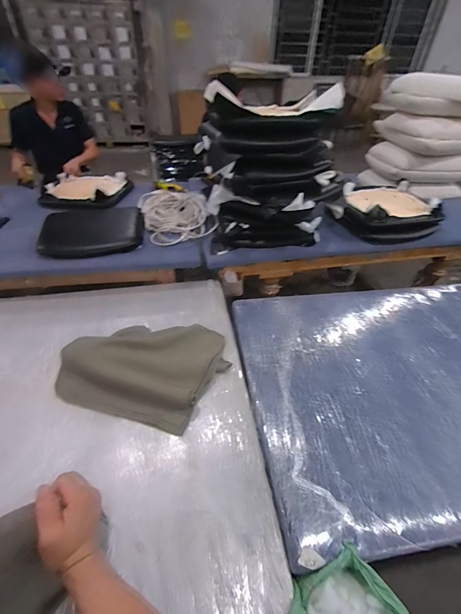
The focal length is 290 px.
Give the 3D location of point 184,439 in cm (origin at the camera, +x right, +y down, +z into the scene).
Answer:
(-13.2, 38.0, 84.4)

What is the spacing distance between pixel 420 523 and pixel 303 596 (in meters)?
0.33

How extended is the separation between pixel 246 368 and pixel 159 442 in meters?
0.36

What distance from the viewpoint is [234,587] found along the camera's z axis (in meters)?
0.62

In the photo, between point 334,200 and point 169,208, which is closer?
point 334,200

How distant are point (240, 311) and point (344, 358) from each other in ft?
1.47

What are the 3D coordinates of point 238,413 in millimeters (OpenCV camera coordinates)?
(26, 332, 921)

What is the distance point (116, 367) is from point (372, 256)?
4.330ft

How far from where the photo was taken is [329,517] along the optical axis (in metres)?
0.70

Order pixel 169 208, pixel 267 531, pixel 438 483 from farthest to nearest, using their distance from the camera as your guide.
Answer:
pixel 169 208 → pixel 438 483 → pixel 267 531

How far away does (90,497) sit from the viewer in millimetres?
447

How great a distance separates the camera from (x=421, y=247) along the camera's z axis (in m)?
1.52

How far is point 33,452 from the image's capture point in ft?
2.68

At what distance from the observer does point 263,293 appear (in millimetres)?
1586

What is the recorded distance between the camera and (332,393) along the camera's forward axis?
37.63 inches

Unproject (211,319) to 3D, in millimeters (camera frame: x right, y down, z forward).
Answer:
(-79, 53, 1205)

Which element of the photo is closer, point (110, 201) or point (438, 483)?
point (438, 483)

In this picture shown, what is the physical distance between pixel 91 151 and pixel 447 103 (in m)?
2.23

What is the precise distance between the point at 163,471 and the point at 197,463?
9.0 cm

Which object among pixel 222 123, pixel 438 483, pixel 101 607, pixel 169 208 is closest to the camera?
pixel 101 607

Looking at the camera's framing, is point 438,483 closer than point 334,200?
Yes

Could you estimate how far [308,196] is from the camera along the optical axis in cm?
135.5

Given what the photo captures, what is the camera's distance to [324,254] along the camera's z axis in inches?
55.41
